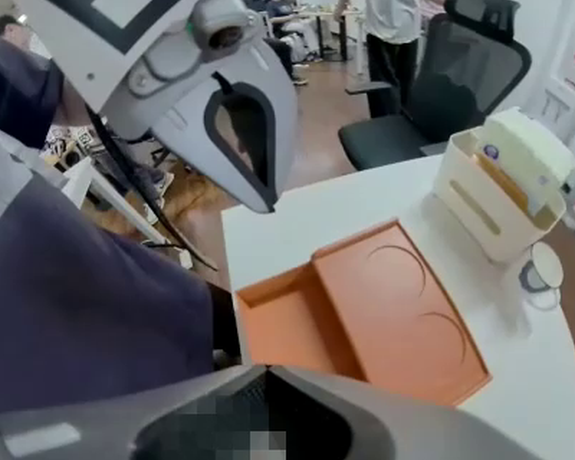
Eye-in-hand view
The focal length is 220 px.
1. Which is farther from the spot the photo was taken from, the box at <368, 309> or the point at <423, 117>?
The point at <423, 117>.
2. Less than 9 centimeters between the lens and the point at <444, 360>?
No.
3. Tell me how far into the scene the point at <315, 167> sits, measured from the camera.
165.7 centimeters.
